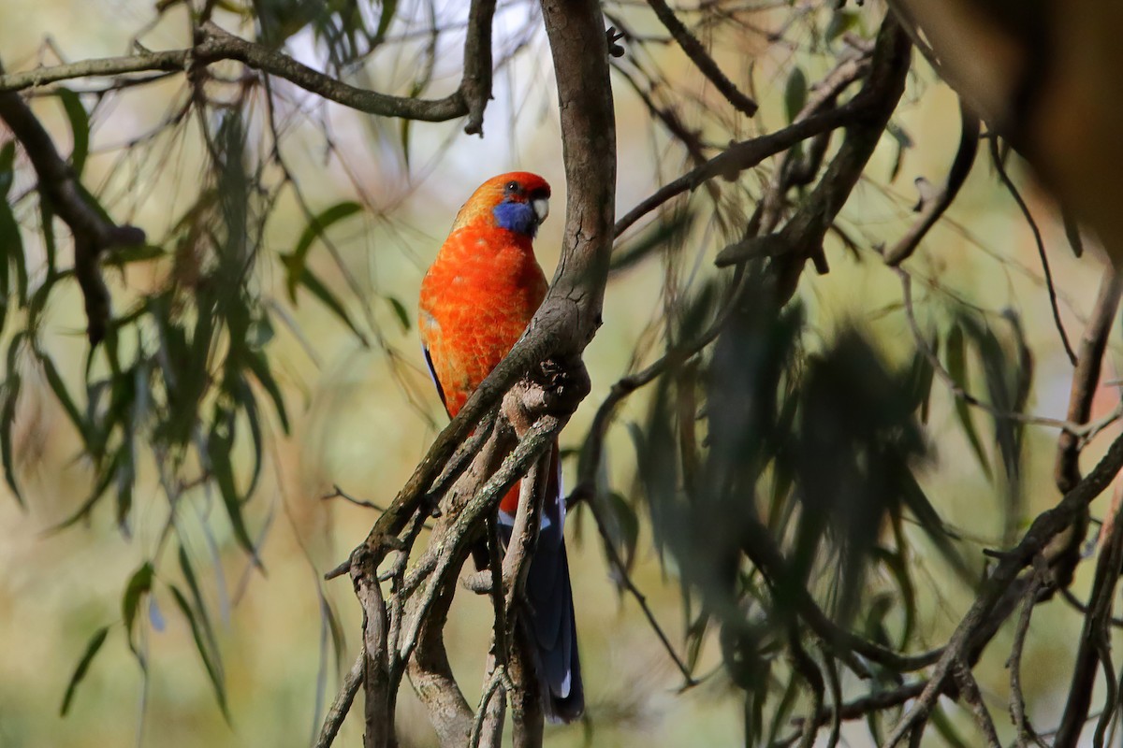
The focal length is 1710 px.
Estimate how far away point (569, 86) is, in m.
0.77
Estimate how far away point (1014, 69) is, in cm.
53.1
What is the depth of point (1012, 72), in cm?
53.1
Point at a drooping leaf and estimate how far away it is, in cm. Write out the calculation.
Pixel: (964, 383)
Edges: (953, 325), (988, 478)
Size in pixels = √((988 − 953)² + (478 − 325)²) = 157 px
Actual size ≈ 9.5 cm
Distance from the camera = focal length × actual size / size in pixels = 1710 × 9.5 / 157 = 103.5 cm
